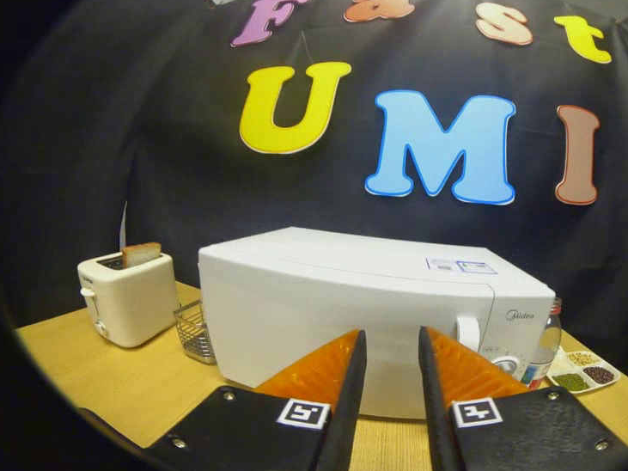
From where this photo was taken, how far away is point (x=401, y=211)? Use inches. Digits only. 23.2
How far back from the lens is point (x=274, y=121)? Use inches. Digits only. 26.6
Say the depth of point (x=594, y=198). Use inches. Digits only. 16.7
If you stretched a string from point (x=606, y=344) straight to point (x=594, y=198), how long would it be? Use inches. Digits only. 20.5
